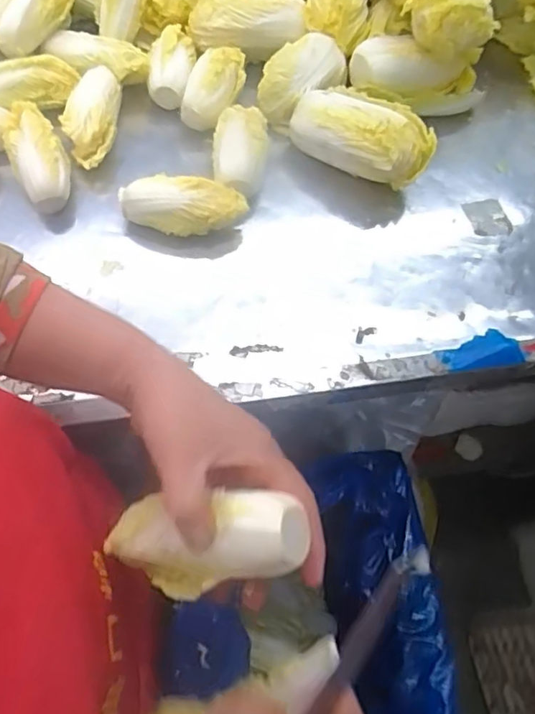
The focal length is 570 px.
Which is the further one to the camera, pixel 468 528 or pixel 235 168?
pixel 468 528

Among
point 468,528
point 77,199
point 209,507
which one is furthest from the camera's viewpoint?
point 468,528

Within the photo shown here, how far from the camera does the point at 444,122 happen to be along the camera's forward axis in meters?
0.641

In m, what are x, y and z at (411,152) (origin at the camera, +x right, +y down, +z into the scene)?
(0.138, -0.198, 0.545)

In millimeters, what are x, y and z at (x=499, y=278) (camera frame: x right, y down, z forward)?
(223, -79, 569)

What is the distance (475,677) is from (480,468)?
1.286 ft

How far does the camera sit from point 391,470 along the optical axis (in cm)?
68.5

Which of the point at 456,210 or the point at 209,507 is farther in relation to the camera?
the point at 456,210

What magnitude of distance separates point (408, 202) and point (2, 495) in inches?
19.55

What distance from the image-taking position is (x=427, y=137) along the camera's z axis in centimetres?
55.0

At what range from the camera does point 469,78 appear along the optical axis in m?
0.645

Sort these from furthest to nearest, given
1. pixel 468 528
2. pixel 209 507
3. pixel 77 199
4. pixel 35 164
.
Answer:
pixel 468 528
pixel 77 199
pixel 35 164
pixel 209 507

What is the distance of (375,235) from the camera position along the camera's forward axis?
57.8 cm

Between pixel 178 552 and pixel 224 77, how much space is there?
0.482m

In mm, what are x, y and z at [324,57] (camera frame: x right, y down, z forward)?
(62, -331, 607)

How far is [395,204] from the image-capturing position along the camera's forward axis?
59.2cm

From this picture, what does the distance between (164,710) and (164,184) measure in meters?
0.400

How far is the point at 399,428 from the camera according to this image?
2.987ft

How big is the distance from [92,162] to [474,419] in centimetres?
75.8

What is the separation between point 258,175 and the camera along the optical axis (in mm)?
554

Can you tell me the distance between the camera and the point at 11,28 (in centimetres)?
55.7

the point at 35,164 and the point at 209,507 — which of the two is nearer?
the point at 209,507

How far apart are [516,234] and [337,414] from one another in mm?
393
